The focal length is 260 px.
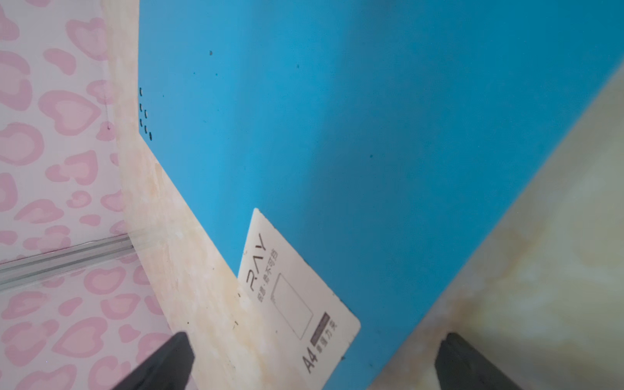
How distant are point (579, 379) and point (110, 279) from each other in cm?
71.9

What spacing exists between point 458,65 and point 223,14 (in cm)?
12.7

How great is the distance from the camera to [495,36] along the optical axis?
0.067 m

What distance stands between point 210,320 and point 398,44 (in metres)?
0.309

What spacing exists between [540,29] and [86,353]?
66.4 cm

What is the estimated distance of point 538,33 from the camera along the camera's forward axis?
6.2 cm

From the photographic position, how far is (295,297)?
136mm

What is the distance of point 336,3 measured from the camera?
0.096 metres

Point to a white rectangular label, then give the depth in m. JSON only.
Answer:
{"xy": [294, 301], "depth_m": 0.137}

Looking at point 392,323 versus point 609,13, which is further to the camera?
point 392,323

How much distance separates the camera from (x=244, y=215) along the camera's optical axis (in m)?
0.159

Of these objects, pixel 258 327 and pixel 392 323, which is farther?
pixel 258 327

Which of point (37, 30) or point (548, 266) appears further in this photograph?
point (37, 30)

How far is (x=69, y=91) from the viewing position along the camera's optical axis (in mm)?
429

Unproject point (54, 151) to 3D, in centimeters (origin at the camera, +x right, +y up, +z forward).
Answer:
(-44.9, 7.0, 45.7)

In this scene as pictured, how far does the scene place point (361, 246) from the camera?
0.102 m

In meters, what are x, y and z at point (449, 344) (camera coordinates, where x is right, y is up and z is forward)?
(0.046, -0.047, 0.085)

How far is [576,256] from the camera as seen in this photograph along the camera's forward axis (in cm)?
6.9
